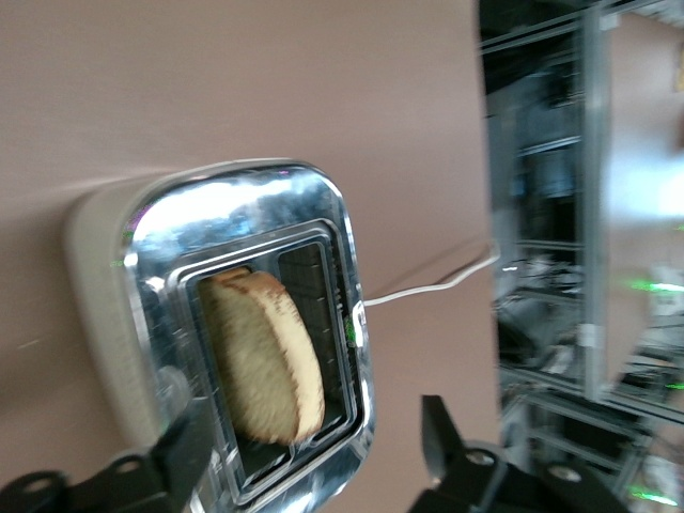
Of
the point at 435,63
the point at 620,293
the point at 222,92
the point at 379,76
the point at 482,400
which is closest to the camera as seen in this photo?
the point at 222,92

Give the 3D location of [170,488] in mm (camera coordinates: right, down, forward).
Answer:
(-49, 64, 114)

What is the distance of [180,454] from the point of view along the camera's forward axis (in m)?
0.121

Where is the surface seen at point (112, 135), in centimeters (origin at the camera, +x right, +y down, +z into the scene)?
(-19.1, -10.1, 33.8)

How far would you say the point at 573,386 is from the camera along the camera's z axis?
1.431 meters

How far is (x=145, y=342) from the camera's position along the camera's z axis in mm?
202

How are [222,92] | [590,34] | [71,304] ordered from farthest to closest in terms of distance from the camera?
[590,34] → [222,92] → [71,304]

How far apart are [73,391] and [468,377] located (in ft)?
2.029

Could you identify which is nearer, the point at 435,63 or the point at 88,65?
the point at 88,65

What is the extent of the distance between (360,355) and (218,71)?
0.971 feet

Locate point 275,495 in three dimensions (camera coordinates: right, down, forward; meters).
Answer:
(-0.045, 0.154, 0.266)

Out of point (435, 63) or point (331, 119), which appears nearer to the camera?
point (331, 119)

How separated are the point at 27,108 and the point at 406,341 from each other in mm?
512

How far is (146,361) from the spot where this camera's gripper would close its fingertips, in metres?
0.097

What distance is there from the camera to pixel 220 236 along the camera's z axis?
219 millimetres

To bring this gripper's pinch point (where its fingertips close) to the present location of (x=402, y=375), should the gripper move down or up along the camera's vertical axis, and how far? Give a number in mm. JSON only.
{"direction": "down", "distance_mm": 117}

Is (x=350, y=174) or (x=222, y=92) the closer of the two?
(x=222, y=92)

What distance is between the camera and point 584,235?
1.229 meters

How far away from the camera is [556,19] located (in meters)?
1.173

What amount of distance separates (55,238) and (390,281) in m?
0.396

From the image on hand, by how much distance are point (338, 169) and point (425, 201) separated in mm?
177

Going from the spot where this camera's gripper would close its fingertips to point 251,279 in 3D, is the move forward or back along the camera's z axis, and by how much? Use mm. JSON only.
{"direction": "forward", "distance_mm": 62}

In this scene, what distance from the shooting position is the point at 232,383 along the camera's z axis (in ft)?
0.797

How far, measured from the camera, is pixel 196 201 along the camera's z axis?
0.211 m

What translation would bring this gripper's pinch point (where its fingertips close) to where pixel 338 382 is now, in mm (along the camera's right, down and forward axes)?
(6, 33, 147)

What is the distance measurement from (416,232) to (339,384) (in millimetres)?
347

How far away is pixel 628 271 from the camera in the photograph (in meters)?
1.402
